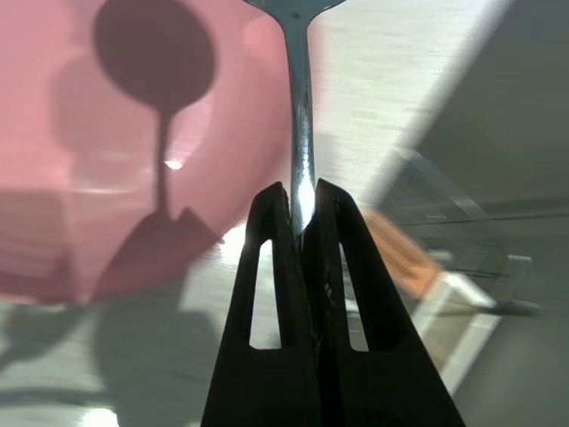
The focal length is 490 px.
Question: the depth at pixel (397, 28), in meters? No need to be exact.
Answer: Roughly 0.27 m.

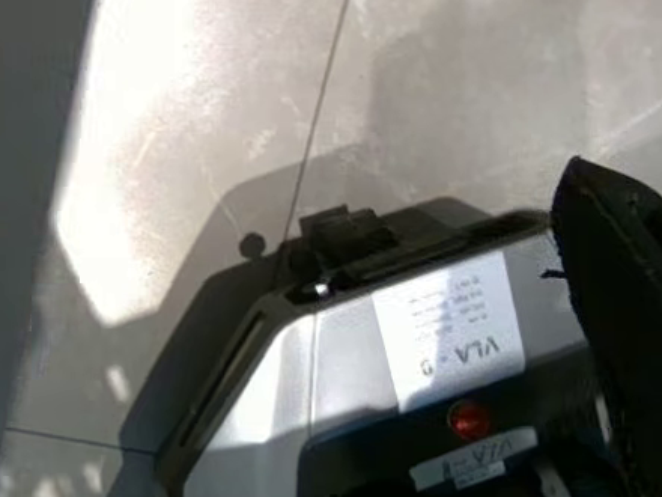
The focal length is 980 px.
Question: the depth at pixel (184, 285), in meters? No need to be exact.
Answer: Roughly 0.96 m.

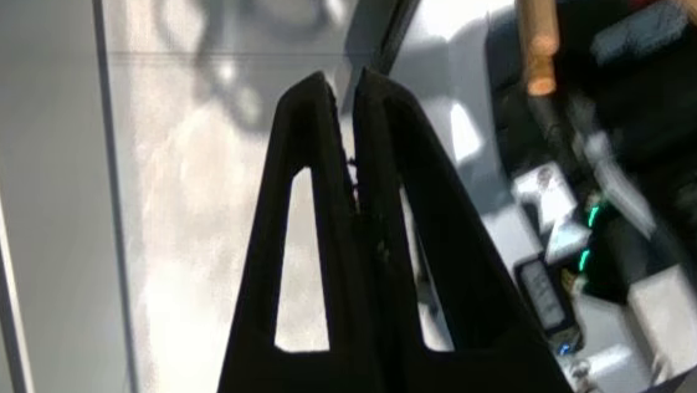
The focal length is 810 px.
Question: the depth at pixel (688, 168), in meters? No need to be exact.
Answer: Roughly 0.77 m.

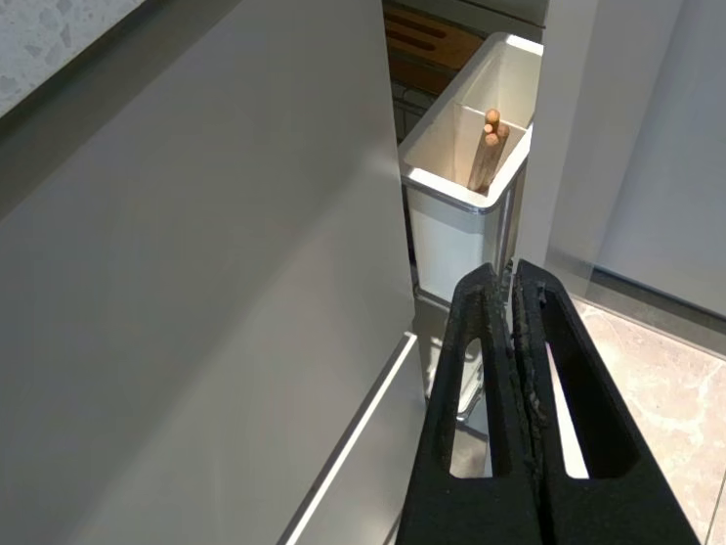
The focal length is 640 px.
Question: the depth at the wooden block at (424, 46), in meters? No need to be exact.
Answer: Roughly 0.50 m.

